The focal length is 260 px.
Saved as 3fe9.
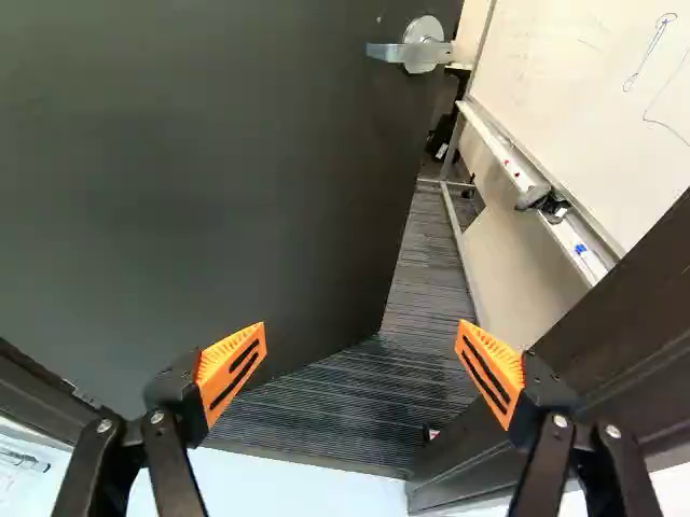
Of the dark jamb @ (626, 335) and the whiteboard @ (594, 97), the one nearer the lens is the dark jamb.
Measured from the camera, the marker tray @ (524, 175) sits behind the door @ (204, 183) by 42.6 centimetres.
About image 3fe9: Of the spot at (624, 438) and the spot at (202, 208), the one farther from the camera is the spot at (202, 208).
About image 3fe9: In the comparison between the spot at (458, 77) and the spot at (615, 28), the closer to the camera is the spot at (615, 28).
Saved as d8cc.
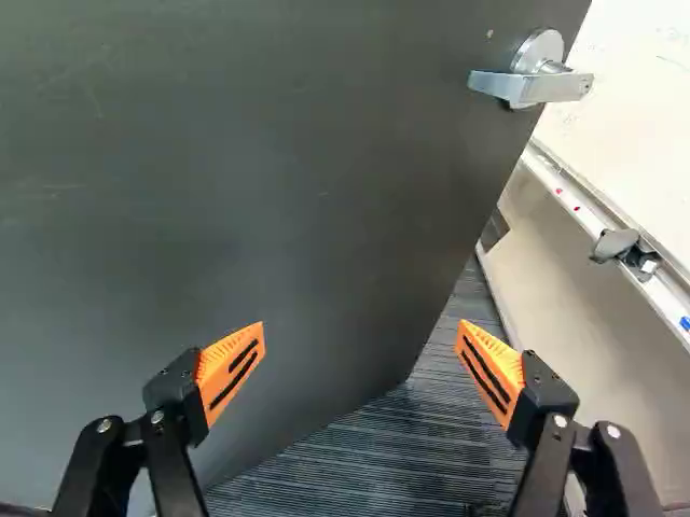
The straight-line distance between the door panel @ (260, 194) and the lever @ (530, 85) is 29.1 centimetres.
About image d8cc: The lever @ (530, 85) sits 24.9 centimetres from the camera.
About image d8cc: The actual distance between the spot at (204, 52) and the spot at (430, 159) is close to 26.3 centimetres.
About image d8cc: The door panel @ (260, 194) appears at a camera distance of 26.4 centimetres.
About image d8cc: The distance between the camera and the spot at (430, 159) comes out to 34.0 centimetres.
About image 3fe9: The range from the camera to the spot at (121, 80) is 33.2 centimetres.
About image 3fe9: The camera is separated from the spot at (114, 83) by 33.1 centimetres.
